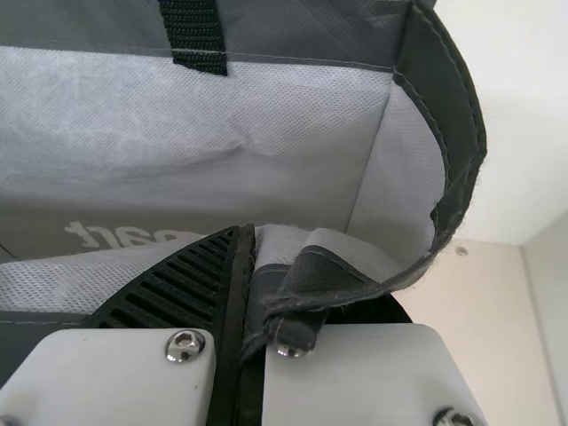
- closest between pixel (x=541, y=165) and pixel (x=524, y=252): Pixel (x=541, y=165)
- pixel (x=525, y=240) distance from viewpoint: 48 centimetres
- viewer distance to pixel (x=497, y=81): 30 centimetres
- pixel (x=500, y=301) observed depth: 46 centimetres
